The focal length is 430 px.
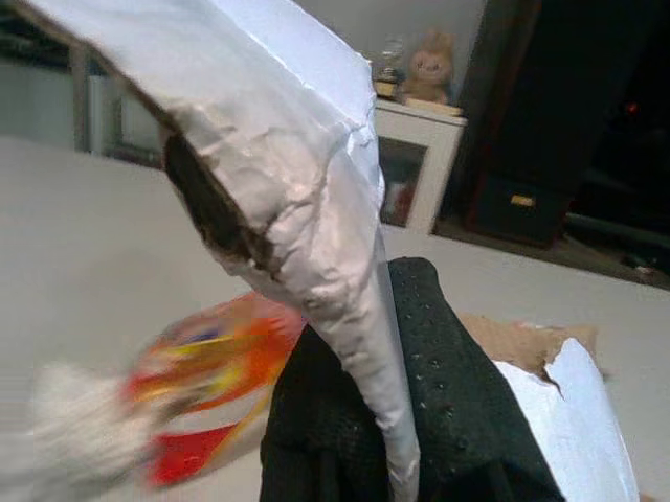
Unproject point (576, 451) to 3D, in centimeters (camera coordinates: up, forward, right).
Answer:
(-5.2, 10.9, 6.2)

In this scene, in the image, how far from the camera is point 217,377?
0.701ft

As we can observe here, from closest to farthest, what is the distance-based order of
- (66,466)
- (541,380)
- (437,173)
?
(541,380) < (66,466) < (437,173)

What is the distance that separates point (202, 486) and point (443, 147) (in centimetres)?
93.7

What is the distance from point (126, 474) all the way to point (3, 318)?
18.0 centimetres

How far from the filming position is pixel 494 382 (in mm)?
60

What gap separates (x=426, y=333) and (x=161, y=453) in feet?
0.622

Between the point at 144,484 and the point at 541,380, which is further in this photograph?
the point at 144,484

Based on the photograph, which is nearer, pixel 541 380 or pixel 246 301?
pixel 541 380

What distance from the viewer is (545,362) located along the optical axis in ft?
0.415

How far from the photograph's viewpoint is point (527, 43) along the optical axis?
94.5 cm

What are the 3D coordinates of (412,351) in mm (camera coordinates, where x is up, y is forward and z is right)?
(-15, 63, 11)

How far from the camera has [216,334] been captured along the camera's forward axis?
0.780 ft

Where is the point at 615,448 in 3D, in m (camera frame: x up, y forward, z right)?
(-0.056, 0.120, 0.079)

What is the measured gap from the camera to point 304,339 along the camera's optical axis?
2.90 inches

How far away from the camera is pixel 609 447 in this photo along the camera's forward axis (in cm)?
11.9

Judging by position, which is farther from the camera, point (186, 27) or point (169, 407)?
point (169, 407)

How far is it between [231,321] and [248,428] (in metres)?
0.068

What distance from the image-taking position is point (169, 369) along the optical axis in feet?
0.742

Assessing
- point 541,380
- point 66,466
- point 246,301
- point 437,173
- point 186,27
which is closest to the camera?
point 186,27

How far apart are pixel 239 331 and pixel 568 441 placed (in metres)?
0.166

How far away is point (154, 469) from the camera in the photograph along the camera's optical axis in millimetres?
204

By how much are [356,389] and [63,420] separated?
0.741 ft
